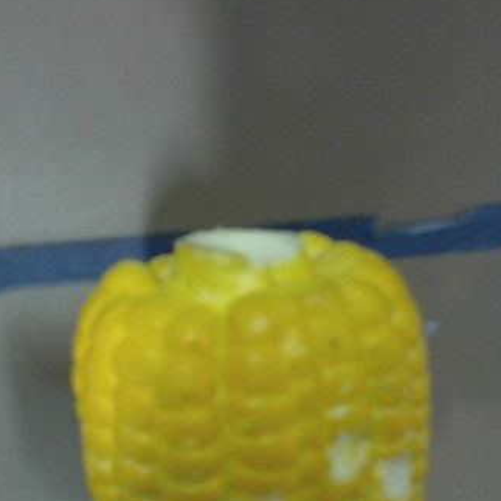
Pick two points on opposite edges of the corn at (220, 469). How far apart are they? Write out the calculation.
True span ≈ 4.7 cm
Opposite edges: (87, 469), (425, 469)
Span in the image = 425 − 87 = 338 px
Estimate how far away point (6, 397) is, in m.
0.179
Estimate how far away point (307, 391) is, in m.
0.088
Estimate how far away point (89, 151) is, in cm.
16.3
